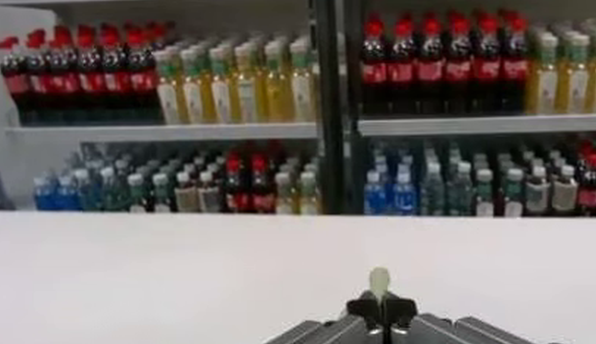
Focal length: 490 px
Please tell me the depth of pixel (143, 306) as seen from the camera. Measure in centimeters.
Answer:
Roughly 45.5 cm.
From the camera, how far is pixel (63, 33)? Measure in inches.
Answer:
Close to 60.0 in.
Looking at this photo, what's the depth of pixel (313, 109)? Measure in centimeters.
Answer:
It's roughly 130.6 cm from the lens.
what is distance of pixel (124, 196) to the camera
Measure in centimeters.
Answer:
The depth is 150.3 cm.
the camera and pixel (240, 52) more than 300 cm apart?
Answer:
No
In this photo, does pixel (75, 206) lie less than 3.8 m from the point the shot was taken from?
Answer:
Yes
